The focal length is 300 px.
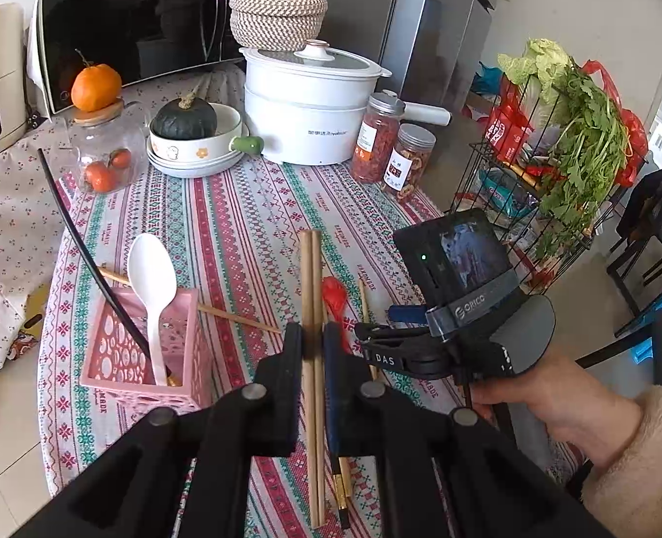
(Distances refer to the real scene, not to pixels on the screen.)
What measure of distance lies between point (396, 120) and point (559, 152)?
25.4 centimetres

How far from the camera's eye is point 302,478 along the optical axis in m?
0.206

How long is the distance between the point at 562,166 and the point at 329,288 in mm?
347

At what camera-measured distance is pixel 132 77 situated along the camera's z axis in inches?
15.07

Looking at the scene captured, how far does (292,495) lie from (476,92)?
2.859m

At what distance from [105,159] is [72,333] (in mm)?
288

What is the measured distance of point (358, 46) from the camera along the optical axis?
0.567 m

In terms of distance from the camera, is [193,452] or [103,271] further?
[103,271]

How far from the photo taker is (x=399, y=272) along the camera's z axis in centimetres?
37.6

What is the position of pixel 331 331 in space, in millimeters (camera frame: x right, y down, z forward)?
(0, 24, 113)

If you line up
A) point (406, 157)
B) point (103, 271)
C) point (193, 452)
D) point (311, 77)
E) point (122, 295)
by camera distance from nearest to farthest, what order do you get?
point (193, 452), point (122, 295), point (103, 271), point (311, 77), point (406, 157)

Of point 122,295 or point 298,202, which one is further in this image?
point 298,202

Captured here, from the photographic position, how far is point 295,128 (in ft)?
1.377

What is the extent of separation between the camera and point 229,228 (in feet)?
1.218

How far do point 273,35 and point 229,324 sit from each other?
17.02 inches

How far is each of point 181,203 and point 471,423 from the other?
41.9 centimetres

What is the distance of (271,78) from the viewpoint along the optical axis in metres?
0.366

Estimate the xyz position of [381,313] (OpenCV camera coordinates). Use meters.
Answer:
(0.057, 0.050, 0.333)

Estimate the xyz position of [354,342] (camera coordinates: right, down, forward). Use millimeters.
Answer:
(24, 75, 301)

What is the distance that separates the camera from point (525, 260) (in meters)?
0.501

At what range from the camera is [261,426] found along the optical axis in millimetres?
71

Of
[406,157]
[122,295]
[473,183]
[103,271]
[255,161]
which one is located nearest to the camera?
[122,295]

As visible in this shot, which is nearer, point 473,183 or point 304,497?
point 304,497
